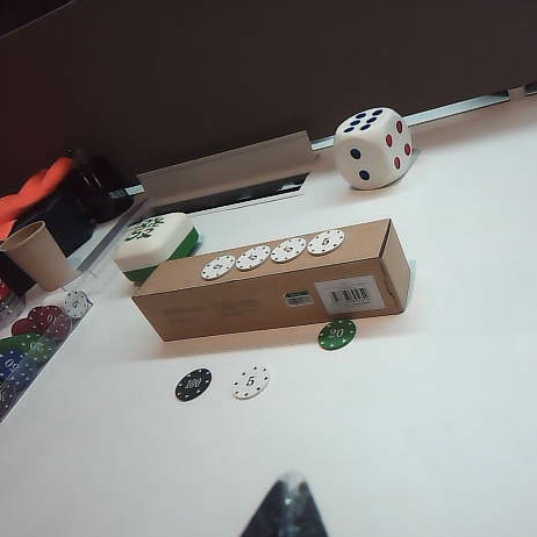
The arm nudges the white die at (x=373, y=145) directly toward the white chip at (x=221, y=264). In which image direction does the white die at (x=373, y=145) move, left or right? left
Does a band rising from the image's bottom edge touch the white chip at (x=221, y=264) before it touches the white die at (x=373, y=145)? yes
Would shifting the white die at (x=373, y=145) a little to the left in the picture bring it closer to the white chip at (x=221, y=264) there? yes
